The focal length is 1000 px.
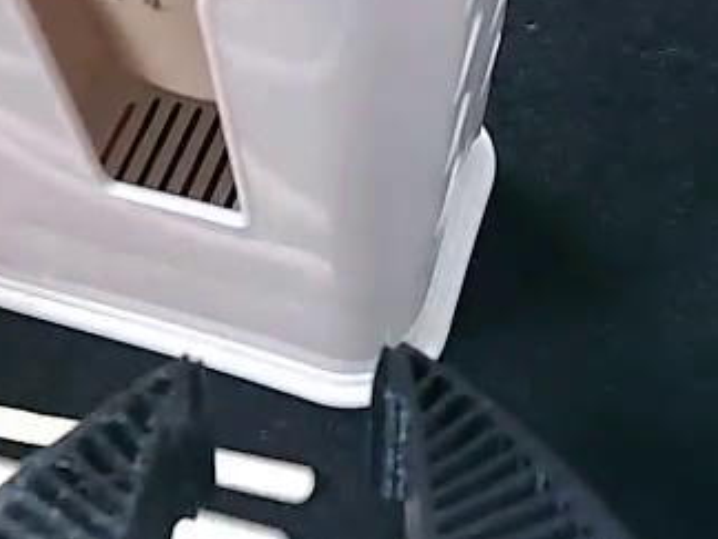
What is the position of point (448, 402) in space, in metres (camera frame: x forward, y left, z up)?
(0.121, -0.011, -0.016)

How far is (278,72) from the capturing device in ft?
0.375

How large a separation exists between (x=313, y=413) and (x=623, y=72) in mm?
103

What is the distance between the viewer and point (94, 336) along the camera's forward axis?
19.8 cm

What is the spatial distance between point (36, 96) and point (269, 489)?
0.084 m

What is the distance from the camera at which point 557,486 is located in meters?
0.105

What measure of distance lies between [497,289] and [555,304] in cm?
1.1

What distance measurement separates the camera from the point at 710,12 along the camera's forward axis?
0.753 feet

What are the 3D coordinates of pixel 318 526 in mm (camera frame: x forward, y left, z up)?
(179, 7, -46)

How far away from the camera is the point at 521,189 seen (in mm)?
209

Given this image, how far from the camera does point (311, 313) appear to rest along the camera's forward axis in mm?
170

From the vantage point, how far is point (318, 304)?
166 mm

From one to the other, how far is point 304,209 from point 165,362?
68 millimetres

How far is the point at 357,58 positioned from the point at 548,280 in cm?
10.0

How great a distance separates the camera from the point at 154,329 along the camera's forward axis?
194 mm

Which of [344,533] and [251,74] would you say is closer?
[251,74]

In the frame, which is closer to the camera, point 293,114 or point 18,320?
point 293,114

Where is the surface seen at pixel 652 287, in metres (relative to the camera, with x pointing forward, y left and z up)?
(0.197, -0.057, -0.003)

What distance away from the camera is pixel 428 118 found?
12.6cm

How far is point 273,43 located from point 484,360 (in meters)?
0.097

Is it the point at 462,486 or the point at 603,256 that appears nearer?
the point at 462,486
